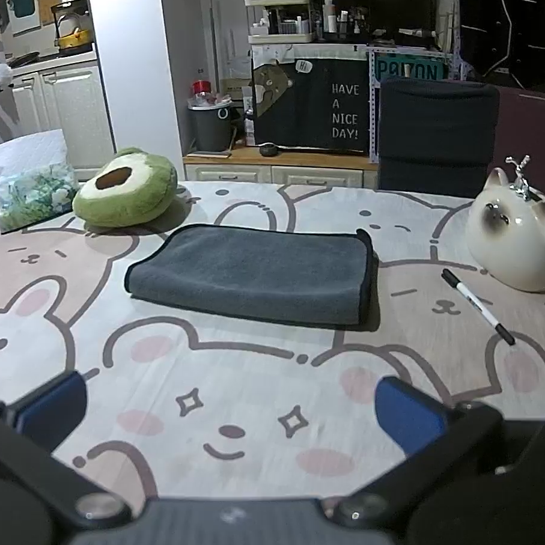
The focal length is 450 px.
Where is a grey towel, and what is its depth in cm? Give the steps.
Pixel: (237, 271)
Opposite edges: (128, 270), (370, 278)
Size in pixels = sqrt((370 - 128)**2 + (278 - 270)**2) = 242 px
Actual size ~ 30.0 cm
Depth = focal length * actual size / size in pixels = 450 * 30.0 / 242 = 55.8 cm
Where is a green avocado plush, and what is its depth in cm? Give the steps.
Pixel: (134, 187)
Opposite edges: (93, 225), (166, 158)
Size in pixels = sqrt((166 - 93)**2 + (225 - 158)**2) = 99 px
Actual size ~ 16.1 cm
Depth = focal length * actual size / size in pixels = 450 * 16.1 / 99 = 73.2 cm
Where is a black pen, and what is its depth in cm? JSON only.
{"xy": [454, 282], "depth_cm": 51.8}
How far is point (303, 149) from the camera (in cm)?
229.8
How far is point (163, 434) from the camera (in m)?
0.387
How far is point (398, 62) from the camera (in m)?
1.836
